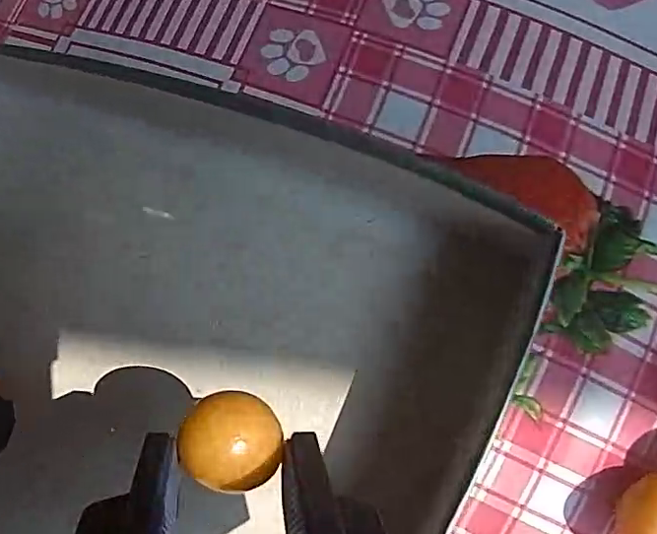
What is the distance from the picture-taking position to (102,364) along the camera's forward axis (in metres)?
0.171

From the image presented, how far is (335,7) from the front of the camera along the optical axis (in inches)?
7.14

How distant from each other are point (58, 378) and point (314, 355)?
8.1 cm

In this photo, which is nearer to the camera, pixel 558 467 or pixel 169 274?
pixel 558 467

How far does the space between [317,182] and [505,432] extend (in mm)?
85

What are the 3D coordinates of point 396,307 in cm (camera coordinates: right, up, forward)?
(1.8, -1.1, 16.1)

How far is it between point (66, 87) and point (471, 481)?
16.3 centimetres

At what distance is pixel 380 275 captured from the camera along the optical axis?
0.163m

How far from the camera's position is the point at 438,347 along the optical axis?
0.519 feet

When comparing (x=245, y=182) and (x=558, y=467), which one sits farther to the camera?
(x=245, y=182)

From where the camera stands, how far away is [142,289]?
172 mm

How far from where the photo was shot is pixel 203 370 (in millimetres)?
166

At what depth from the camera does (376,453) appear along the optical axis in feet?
0.512

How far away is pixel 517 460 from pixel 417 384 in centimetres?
3.5

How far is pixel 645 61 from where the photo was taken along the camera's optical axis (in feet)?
0.534

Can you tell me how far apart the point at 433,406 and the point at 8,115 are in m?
0.173

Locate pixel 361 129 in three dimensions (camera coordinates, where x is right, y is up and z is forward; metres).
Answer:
(0.010, 0.040, 0.174)

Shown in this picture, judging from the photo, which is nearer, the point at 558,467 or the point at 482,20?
the point at 558,467

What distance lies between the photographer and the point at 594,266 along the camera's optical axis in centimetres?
15.8

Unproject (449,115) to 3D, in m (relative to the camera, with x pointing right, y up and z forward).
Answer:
(0.036, 0.044, 0.170)

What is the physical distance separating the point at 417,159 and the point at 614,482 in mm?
102
